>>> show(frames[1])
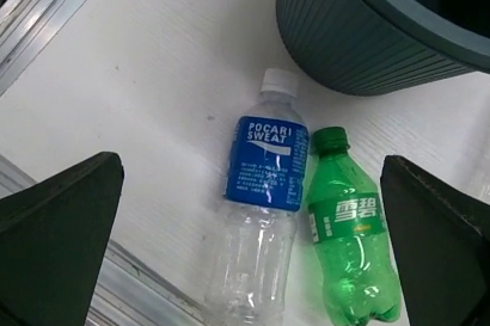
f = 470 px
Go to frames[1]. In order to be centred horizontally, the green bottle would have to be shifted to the left.
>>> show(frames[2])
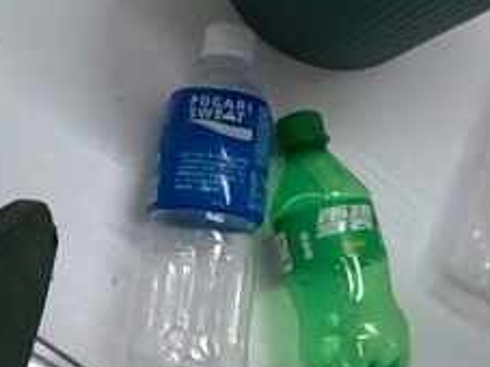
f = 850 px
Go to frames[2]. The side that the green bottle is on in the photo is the right.
